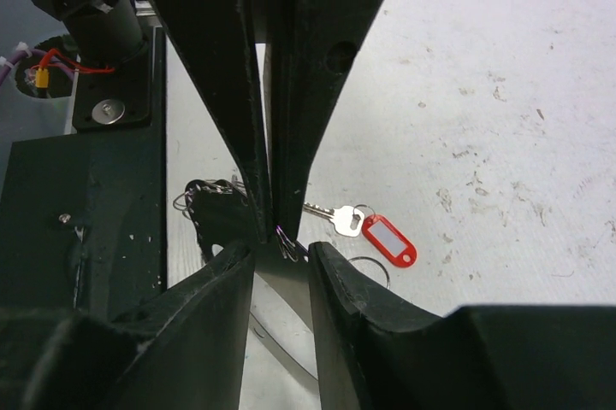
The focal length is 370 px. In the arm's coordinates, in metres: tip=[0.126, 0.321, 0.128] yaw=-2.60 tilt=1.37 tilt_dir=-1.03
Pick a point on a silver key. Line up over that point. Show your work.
Silver key: pixel (346, 218)
Spot straight below the gripper: (279, 249)
Error right in the image ≈ 0.049 m
Error up in the image ≈ 0.076 m
Image right, in the arm's axes = (cos(yaw), sin(yaw)) = (cos(-2.60), sin(-2.60)) = (-0.857, -0.516)
Image up, in the arm's axes = (-sin(yaw), cos(yaw)) = (0.516, -0.857)
Move = error right × image right + error up × image up = 0.049 × (-0.857, -0.516) + 0.076 × (0.516, -0.857) = (-0.003, -0.090) m
Goal = tip + move = (0.126, 0.321) + (-0.003, -0.090) = (0.123, 0.231) m
Length of the move = √((-0.003)² + (-0.090)²) = 0.090 m
Already lined up (within 0.02 m)? 0.090 ≥ 0.02, so no
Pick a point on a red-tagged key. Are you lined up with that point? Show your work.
Red-tagged key: pixel (379, 231)
Spot straight below the gripper: (279, 249)
Error right in the image ≈ 0.074 m
Error up in the image ≈ 0.065 m
Image right, in the arm's axes = (cos(yaw), sin(yaw)) = (cos(-2.60), sin(-2.60)) = (-0.857, -0.516)
Image up, in the arm's axes = (-sin(yaw), cos(yaw)) = (0.516, -0.857)
Move = error right × image right + error up × image up = 0.074 × (-0.857, -0.516) + 0.065 × (0.516, -0.857) = (-0.030, -0.094) m
Goal = tip + move = (0.126, 0.321) + (-0.030, -0.094) = (0.096, 0.227) m
Length of the move = √((-0.030)² + (-0.094)²) = 0.099 m
Lined up (within 0.02 m)? 0.099 ≥ 0.02, so no
